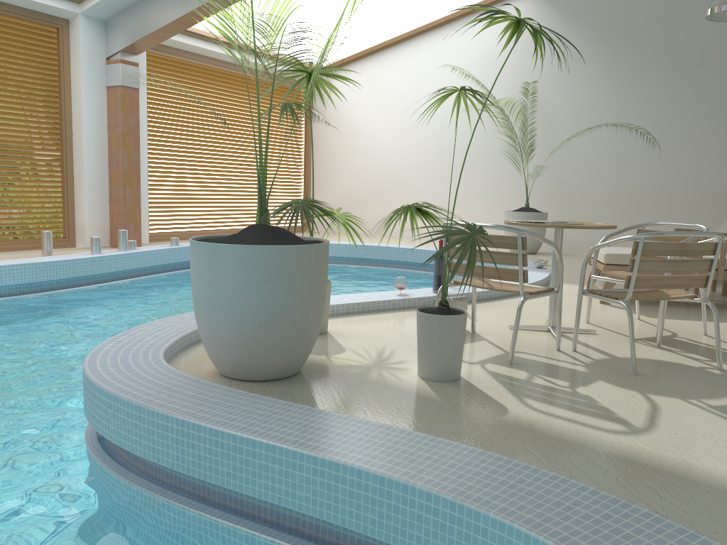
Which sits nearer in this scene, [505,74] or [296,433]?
[296,433]

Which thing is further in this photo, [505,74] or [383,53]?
[383,53]

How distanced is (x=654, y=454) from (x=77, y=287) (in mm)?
6349

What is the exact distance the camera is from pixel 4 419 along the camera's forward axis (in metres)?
3.05

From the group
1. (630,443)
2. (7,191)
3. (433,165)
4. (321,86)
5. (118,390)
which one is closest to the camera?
(630,443)

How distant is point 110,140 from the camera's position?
28.3 ft

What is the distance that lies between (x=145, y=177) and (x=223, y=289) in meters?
7.16

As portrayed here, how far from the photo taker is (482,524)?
5.34ft

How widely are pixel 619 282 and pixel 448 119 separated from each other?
766 cm

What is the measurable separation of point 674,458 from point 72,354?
12.0 feet

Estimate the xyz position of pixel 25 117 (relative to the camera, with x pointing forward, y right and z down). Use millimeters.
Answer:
(8189, -4391, -2018)

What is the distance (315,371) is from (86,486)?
1127 mm

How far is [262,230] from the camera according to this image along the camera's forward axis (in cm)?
292

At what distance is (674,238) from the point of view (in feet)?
14.1

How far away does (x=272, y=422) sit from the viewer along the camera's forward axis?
219cm

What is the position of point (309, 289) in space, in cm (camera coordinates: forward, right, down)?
(284, -25, 8)

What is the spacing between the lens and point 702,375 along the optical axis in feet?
10.6

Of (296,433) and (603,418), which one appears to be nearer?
(296,433)

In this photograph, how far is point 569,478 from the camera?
182 centimetres

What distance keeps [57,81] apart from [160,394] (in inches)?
295

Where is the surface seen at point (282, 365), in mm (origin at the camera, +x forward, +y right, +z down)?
(2888, -370, 428)

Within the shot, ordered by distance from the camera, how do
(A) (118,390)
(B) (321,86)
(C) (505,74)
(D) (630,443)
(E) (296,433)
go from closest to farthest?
(E) (296,433)
(D) (630,443)
(A) (118,390)
(B) (321,86)
(C) (505,74)

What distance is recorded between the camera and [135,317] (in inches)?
215
